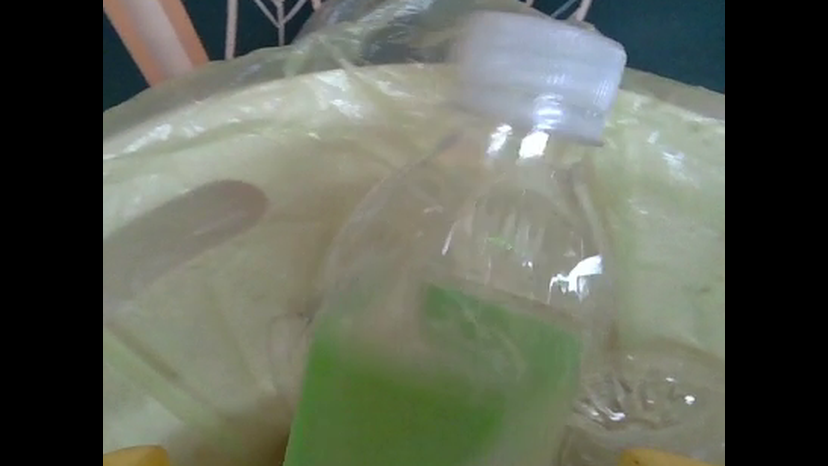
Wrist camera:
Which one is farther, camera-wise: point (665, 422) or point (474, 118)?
point (665, 422)

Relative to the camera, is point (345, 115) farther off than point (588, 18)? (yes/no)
no

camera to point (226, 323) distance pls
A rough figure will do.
0.22 meters

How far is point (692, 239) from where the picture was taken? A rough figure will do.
0.16 meters

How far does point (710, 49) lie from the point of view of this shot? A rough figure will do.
0.36 meters

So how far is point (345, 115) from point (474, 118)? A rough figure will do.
0.04 meters

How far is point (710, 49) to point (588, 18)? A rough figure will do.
0.08 meters

